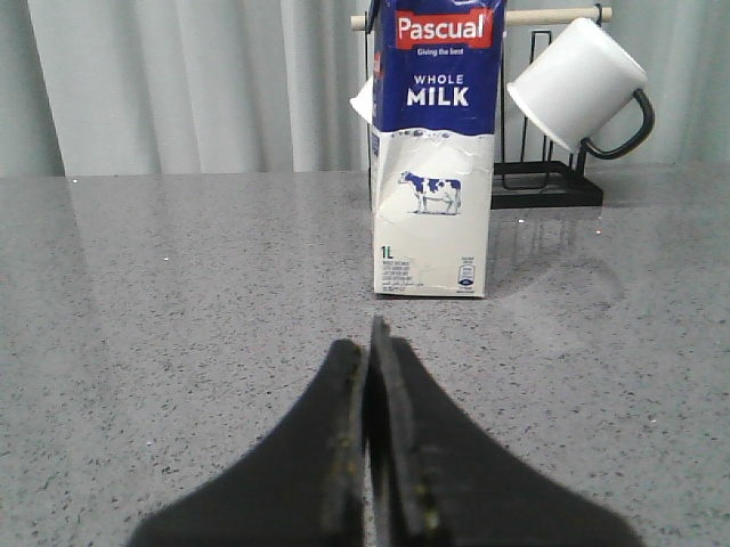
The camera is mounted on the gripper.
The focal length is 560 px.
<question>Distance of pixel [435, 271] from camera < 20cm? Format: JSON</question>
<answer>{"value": false}</answer>
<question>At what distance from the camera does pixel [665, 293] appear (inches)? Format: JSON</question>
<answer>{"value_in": 14.8}</answer>
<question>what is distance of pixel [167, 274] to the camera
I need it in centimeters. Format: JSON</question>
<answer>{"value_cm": 43.2}</answer>
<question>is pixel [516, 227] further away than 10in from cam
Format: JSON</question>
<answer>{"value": true}</answer>
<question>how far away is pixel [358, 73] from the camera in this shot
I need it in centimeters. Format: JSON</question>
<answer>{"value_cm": 67.4}</answer>
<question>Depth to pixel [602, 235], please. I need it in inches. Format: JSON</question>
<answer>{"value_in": 18.6}</answer>
